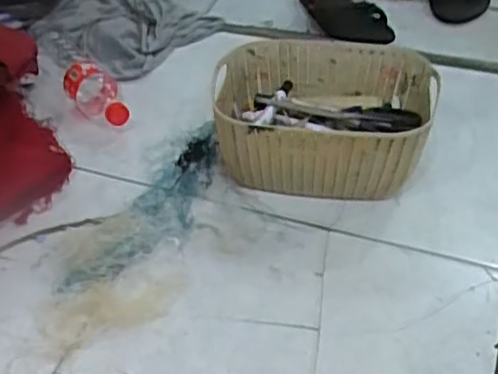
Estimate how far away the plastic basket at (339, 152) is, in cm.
76.9
